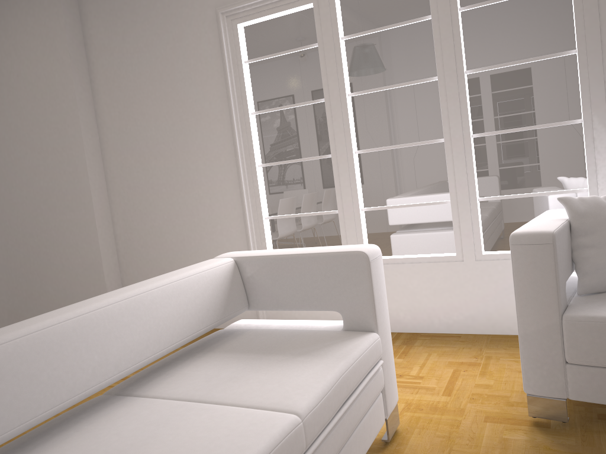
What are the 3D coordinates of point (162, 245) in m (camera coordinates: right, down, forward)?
(-1.22, 0.26, 4.54)

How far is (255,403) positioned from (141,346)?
482 millimetres

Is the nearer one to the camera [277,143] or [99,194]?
[277,143]

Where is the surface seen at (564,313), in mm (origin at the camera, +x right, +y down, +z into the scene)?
(1074, 401, 2152)

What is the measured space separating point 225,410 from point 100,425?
1.23 feet

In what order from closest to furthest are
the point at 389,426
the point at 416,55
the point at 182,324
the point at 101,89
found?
1. the point at 182,324
2. the point at 389,426
3. the point at 416,55
4. the point at 101,89

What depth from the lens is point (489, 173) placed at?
132 inches

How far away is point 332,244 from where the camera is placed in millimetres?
3898

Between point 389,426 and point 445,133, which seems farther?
point 445,133

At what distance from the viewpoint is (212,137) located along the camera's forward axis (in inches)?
165

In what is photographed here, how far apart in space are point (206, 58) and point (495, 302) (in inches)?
109

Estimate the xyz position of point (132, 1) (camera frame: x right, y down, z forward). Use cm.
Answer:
(-141, -178, 435)

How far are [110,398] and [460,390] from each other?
1.73 m

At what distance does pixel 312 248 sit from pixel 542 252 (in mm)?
964

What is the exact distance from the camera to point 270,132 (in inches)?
158

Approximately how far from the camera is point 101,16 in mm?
4515

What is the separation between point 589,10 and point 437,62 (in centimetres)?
87

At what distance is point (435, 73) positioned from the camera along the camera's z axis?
3.42 metres

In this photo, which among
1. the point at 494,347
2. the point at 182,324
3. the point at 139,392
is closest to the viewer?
the point at 139,392

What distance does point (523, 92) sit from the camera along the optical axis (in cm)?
321

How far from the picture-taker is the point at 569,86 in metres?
3.10

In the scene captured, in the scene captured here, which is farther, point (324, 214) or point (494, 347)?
point (324, 214)

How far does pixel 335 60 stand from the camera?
12.0 ft
